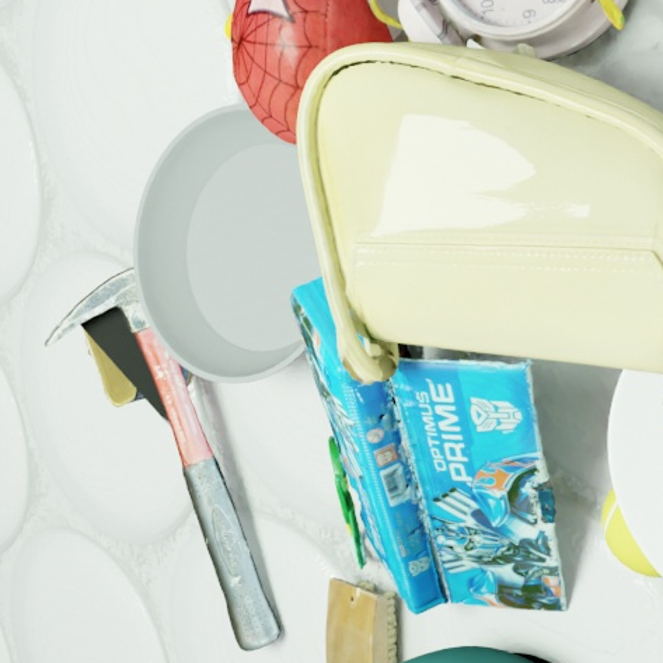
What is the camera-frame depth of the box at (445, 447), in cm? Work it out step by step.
Edge pixels: (318, 279), (424, 611)
Actual size parallel to the image plane ≈ 21.9 cm
Size in pixels = √((424 − 318)² + (611 − 279)²) = 349 px
Focal length ≈ 1290 px
Depth = focal length × actual size ÷ size in pixels = 1290 × 21.9 ÷ 349 = 80.9 cm
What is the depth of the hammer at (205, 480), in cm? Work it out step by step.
Edge pixels: (84, 297), (260, 649)
Actual size parallel to the image plane ≈ 31.6 cm
Size in pixels = √((260 − 84)² + (649 − 297)²) = 394 px
Depth = focal length × actual size ÷ size in pixels = 1290 × 31.6 ÷ 394 = 103.5 cm
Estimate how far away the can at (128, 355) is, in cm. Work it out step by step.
Edge pixels: (115, 307), (161, 416)
Actual size parallel to the image plane ≈ 9.9 cm
Size in pixels = √((161 − 115)² + (416 − 307)²) = 118 px
Depth = focal length × actual size ÷ size in pixels = 1290 × 9.9 ÷ 118 = 108.2 cm
